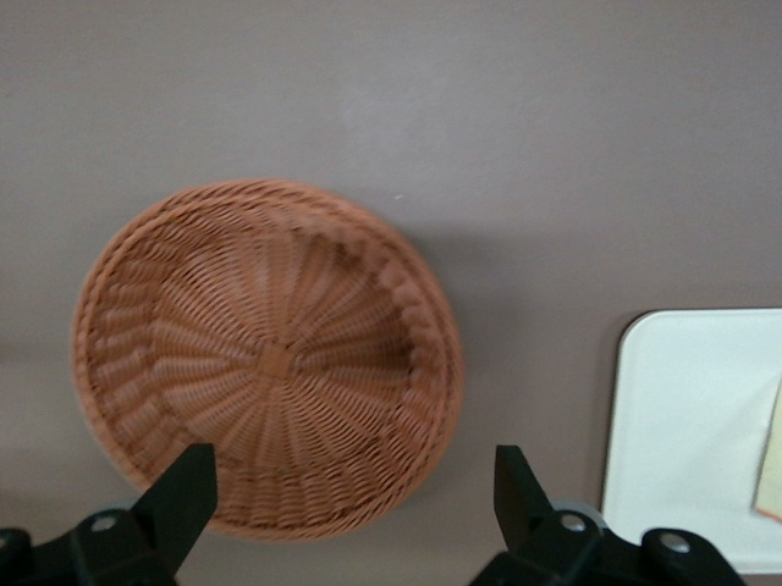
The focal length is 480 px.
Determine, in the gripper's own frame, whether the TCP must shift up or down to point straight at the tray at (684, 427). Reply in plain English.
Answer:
In the gripper's frame, pointing straight at the tray at (684, 427) requires the gripper to move down.
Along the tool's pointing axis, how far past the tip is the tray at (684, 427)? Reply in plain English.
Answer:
The tray at (684, 427) lies ahead of the gripper tips, along the gripper axis, by 0.245 meters.
